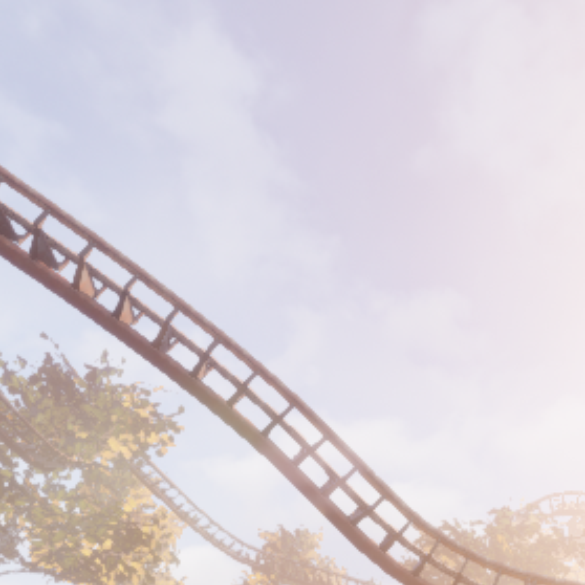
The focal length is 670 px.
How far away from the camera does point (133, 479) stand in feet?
178

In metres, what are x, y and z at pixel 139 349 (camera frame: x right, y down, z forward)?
(-2.89, 1.30, 14.37)

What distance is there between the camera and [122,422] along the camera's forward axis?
39798mm

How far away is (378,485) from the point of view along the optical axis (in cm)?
1318

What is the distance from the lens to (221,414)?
14.2 meters

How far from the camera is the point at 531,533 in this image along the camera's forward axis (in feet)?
99.8

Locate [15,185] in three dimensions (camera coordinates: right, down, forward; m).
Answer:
(-4.69, -1.63, 14.05)

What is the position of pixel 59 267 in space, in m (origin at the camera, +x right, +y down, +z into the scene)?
(-4.62, -0.26, 15.85)

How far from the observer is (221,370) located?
15573 mm

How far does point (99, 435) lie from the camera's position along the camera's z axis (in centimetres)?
4025

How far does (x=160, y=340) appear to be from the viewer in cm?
1419

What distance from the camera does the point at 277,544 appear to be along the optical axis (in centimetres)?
5397
